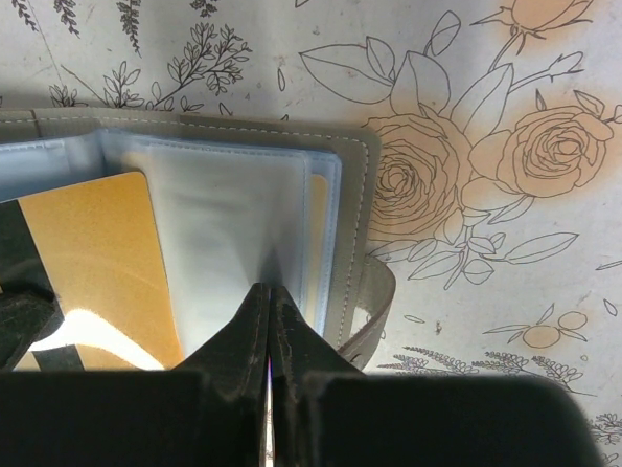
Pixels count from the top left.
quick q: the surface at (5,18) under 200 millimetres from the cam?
yes
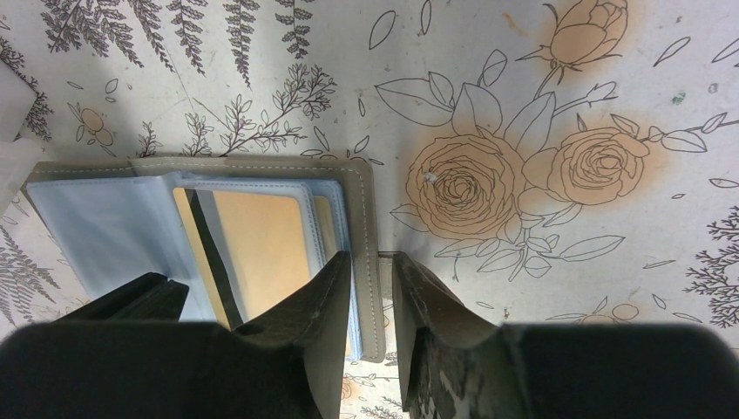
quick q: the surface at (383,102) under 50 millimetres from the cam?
no
